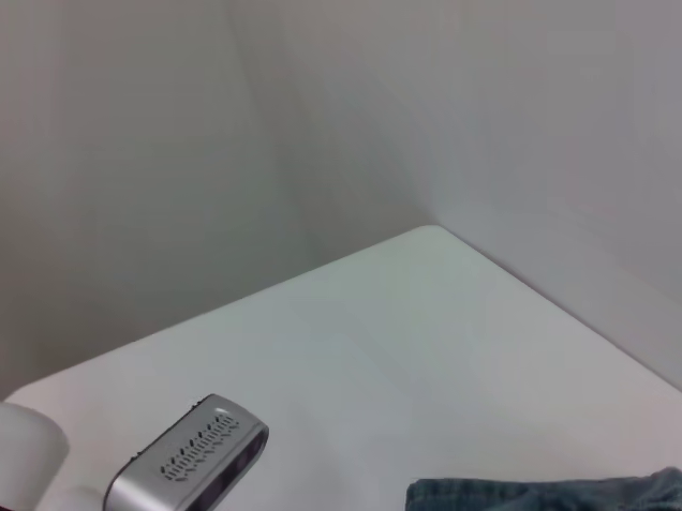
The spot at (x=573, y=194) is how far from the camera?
The depth is 57.4 cm.
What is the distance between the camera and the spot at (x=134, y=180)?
103.2 cm from the camera.
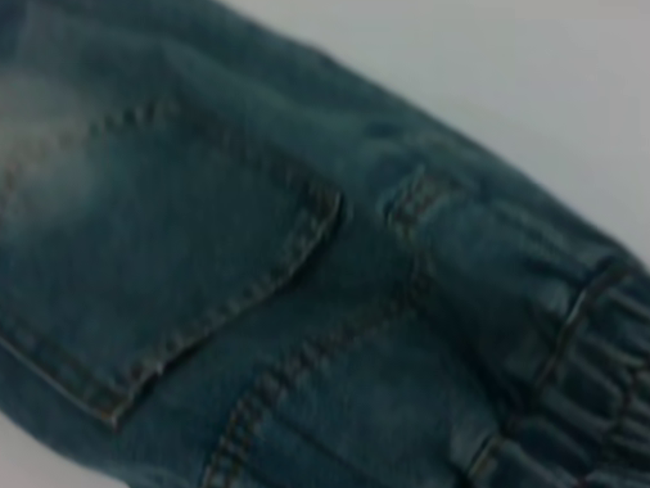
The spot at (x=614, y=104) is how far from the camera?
The depth is 32.7 cm.
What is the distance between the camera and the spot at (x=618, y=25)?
34.6 cm from the camera.
